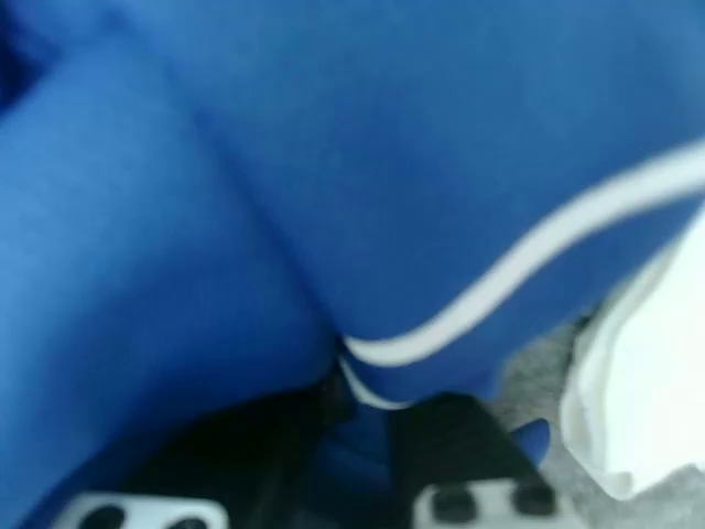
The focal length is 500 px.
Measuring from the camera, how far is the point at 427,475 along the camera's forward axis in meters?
0.085

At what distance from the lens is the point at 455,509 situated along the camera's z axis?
0.077 metres

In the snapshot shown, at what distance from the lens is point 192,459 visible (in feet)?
0.284

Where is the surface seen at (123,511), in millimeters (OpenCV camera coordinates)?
(-33, 35, 72)

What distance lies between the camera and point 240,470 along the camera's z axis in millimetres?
85

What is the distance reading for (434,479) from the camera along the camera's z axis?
84mm

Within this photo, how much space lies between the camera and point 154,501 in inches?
2.93

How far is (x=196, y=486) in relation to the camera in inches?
3.18

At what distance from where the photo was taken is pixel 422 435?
96 millimetres

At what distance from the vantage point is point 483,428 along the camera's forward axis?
0.322 ft
